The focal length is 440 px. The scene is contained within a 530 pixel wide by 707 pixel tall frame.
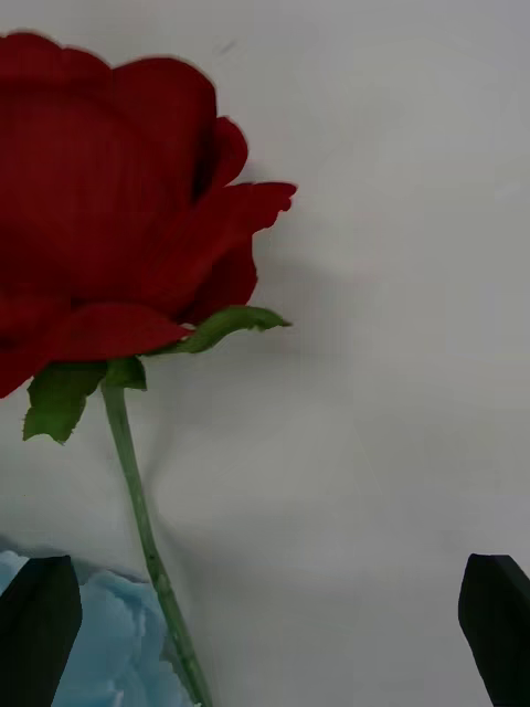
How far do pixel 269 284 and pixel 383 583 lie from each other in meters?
0.118

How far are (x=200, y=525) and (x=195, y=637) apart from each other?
0.157 ft

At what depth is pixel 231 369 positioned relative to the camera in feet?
0.472

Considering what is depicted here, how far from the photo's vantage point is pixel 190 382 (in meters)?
0.145

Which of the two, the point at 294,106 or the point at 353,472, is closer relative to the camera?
the point at 294,106

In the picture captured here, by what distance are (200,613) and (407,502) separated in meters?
0.088

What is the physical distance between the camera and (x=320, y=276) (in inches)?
5.45

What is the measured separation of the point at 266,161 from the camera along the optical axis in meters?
0.132

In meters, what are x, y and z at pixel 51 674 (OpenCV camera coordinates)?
(-0.042, 0.065, 0.087)

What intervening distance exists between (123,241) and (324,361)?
81 mm

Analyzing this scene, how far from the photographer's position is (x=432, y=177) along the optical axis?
133 millimetres

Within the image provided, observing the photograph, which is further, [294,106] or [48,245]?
[294,106]

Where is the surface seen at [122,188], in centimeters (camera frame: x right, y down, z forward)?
(-2.6, -3.1, 8.0)

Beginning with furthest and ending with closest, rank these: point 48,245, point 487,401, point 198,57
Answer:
point 487,401 > point 198,57 > point 48,245

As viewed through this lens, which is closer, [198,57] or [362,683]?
[198,57]

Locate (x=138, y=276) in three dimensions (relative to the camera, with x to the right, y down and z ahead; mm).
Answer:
(-24, -16, 86)

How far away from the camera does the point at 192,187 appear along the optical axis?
9.6 centimetres

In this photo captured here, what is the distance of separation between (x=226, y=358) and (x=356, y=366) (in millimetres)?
43

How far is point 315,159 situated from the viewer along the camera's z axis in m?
0.132

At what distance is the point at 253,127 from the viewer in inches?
5.12

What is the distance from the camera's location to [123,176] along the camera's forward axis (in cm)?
8.0

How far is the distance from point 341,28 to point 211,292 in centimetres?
8.8

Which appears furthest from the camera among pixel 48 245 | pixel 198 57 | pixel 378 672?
pixel 378 672
